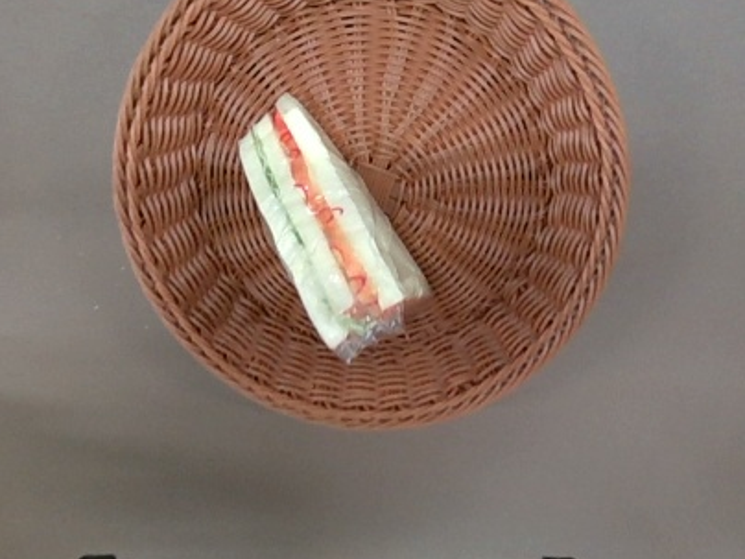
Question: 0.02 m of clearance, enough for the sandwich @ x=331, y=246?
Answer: No

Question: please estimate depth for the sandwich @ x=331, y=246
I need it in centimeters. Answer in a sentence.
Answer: Measured from the camera, the sandwich @ x=331, y=246 is 36.9 cm away.

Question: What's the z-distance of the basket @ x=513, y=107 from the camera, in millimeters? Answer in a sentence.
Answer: From the lens, the basket @ x=513, y=107 is about 423 mm away.

